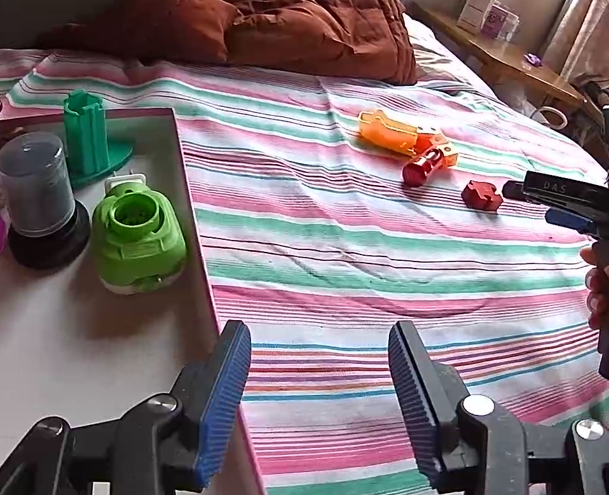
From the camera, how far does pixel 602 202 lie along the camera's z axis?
22.0 centimetres

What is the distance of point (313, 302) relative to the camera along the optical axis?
0.788 ft

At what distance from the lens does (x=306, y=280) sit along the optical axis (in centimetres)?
25.1

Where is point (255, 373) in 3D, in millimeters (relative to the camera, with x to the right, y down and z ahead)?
(-25, 66, 196)

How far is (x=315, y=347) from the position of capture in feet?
0.711

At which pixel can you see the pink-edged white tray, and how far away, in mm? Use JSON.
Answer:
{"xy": [194, 226], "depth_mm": 210}

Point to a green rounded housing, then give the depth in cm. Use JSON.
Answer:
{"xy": [138, 242], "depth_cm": 18.6}

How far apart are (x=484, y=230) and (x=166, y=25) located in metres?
0.407

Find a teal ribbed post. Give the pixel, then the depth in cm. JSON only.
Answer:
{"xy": [88, 137], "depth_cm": 22.8}

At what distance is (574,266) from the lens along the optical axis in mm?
362

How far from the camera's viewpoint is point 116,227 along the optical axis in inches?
7.18

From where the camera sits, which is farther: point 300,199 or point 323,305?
point 300,199

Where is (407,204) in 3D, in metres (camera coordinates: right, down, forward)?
(0.093, -0.038, 0.345)

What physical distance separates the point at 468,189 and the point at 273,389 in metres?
0.294

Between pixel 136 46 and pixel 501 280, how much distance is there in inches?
18.01

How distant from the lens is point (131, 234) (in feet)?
0.604

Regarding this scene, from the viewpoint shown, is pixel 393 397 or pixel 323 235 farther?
pixel 323 235

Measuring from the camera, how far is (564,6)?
1224 millimetres

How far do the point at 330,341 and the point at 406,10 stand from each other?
4.447ft

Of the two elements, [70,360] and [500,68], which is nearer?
[70,360]
